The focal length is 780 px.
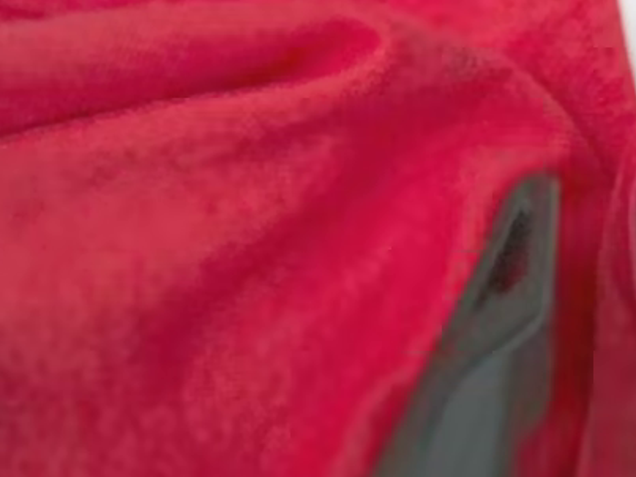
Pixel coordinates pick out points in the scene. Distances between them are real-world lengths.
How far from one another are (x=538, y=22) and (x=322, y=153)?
0.120ft

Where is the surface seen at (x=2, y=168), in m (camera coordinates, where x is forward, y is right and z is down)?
(0.114, -0.038, -0.009)

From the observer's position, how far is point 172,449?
0.114m

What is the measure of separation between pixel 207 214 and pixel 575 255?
1.95 inches

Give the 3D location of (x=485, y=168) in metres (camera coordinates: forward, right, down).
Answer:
(0.106, 0.022, -0.010)

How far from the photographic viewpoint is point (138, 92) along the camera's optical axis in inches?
4.48

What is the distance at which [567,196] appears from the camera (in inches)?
4.14

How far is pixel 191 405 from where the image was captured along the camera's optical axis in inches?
4.49

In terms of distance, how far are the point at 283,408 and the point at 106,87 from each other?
0.158 feet

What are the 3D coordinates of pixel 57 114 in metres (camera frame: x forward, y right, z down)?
(0.116, -0.033, -0.017)

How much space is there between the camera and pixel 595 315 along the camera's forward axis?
10.4 centimetres

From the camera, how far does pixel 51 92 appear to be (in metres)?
0.114

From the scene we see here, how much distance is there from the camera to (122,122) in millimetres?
112

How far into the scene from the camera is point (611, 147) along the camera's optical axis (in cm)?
10.7

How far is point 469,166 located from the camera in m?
0.107

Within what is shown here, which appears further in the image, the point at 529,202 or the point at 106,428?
the point at 106,428

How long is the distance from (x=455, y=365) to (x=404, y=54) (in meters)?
0.048

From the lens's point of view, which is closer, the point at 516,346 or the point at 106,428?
the point at 516,346

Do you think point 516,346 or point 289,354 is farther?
point 289,354

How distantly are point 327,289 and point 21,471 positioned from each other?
42mm

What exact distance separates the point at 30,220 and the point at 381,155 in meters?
0.044
